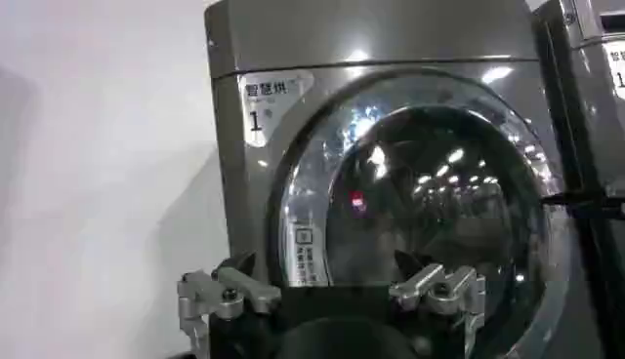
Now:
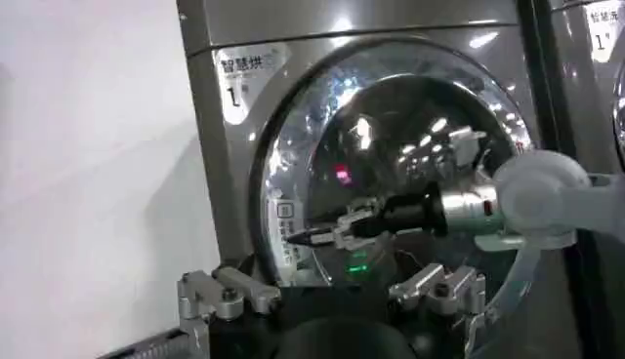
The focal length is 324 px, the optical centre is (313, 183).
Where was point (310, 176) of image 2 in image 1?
[329, 203]
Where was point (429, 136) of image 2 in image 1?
[446, 166]
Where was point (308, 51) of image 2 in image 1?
[331, 79]
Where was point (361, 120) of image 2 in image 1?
[378, 148]
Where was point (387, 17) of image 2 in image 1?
[409, 49]
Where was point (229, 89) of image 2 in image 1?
[253, 112]
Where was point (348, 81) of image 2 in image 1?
[369, 109]
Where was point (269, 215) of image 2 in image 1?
[287, 241]
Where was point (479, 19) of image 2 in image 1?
[500, 53]
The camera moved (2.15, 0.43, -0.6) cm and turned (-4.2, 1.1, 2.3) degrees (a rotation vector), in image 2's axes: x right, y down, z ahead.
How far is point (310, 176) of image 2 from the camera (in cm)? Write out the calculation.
In image 1: (329, 203)
Lens distortion: small
Without the rotation = (329, 203) rotated by (4.2, -1.1, -2.3) degrees = (323, 179)
Disparity in x = 323 - 310 = 13 px
Pixels from centre = 323 - 313 = 10 px
Depth = (focal length * move right - pixels from centre * move ahead) / disparity = (324 * 2.15 - 10 * (-0.6)) / 13 = (696.6 - (-6)) / 13 = 702.6 / 13 = 54.0 cm
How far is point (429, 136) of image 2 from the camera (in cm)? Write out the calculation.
In image 1: (446, 166)
Lens distortion: small
Without the rotation = (446, 166) rotated by (4.2, -1.1, -2.3) degrees = (438, 137)
Disparity in x = 438 - 429 = 9 px, too small to triangulate
Estimated depth ~ 59.4 cm
